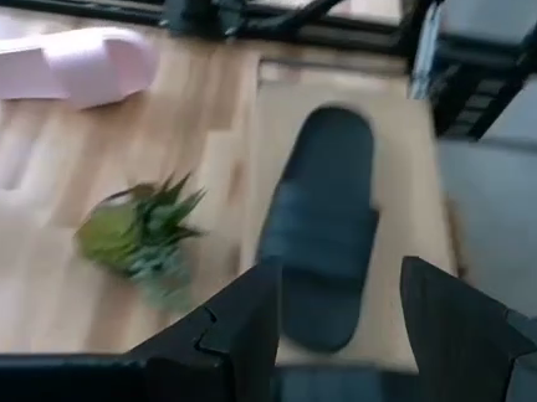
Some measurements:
Between the black slide seen at column 322, row 228 and the paler wood board seen at column 409, row 228, which is nearer the lens?

black slide

Would the black slide seen at column 322, row 228 make it through a 0.2 metres-wide passage? (yes/no)

yes

